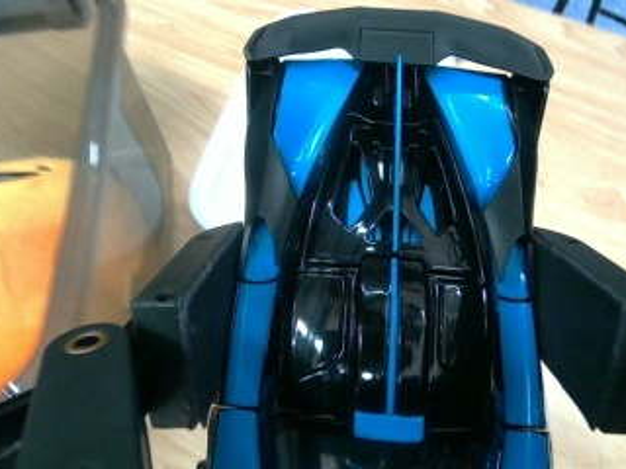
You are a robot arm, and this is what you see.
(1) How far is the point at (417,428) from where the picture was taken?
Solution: Roughly 0.078 m.
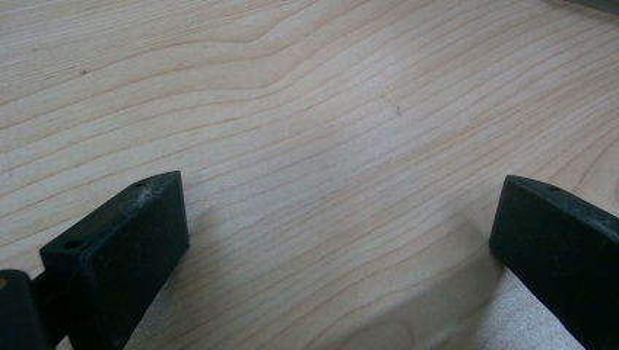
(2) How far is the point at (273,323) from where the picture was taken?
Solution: Roughly 0.088 m.
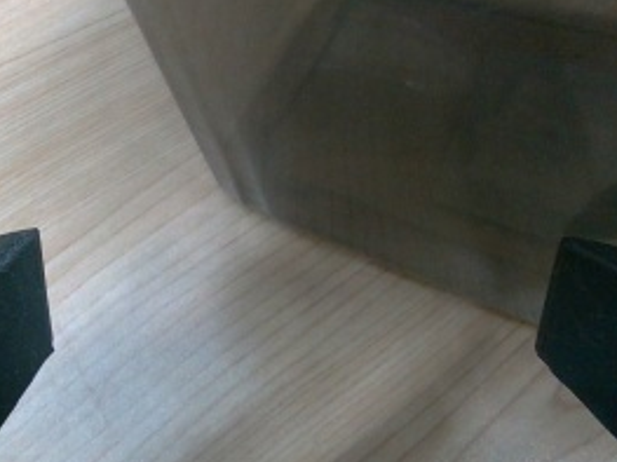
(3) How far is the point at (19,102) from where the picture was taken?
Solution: Roughly 0.190 m.
